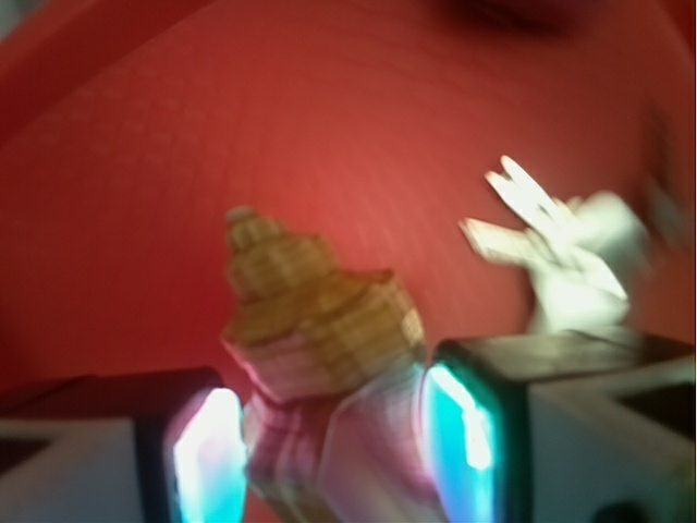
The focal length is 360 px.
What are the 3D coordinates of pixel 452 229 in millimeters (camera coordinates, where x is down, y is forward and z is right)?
(-11, 109, 37)

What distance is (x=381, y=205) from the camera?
0.107 m

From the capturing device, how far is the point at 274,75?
0.104 metres

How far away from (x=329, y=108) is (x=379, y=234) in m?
0.040

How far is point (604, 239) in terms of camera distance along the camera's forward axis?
0.113m

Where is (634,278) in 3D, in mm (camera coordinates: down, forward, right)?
(4, 114, 103)

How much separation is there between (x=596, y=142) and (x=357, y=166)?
0.080 meters

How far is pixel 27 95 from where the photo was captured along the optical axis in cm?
9.1

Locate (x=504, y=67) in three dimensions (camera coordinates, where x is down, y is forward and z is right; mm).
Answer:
(-63, 109, 55)

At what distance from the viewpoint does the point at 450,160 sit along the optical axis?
0.108 meters

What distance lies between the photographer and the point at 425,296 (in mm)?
109

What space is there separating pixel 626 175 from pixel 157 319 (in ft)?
0.516

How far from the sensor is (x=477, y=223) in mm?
110

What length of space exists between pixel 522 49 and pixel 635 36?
48 millimetres

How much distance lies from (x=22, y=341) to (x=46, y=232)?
0.110 feet

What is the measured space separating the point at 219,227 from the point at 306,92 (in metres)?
0.047

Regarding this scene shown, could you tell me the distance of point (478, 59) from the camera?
0.355 feet

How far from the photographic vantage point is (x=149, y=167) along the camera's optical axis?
10.2 centimetres
